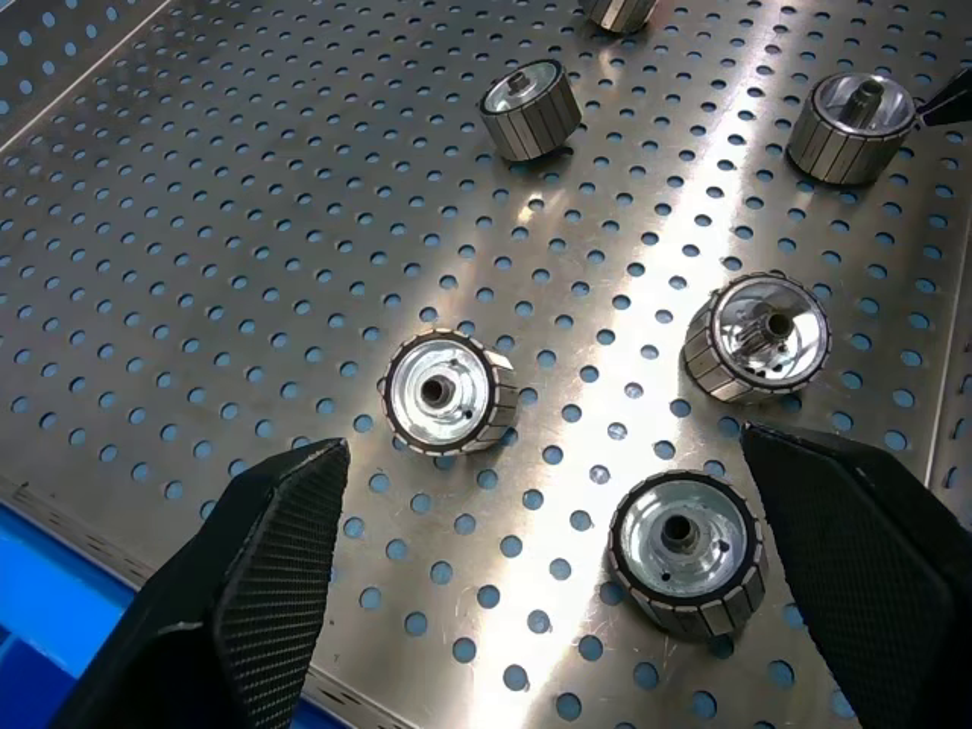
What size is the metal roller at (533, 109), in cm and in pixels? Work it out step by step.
Real size ~ 3.7 cm
Opposite edges: (489, 132), (570, 91)
Size in the image = sqrt((570 - 489)**2 + (132 - 91)**2) = 91 px
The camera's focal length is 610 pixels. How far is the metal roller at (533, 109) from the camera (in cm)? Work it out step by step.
Depth = focal length * real size / size in the image = 610 * 3.7 / 91 = 24.8 cm
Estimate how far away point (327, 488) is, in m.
0.096
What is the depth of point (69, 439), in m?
0.232
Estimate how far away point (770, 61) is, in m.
0.276
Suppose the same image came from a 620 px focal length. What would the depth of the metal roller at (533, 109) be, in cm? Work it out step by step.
Depth = focal length * real size / size in the image = 620 * 3.7 / 91 = 25.2 cm
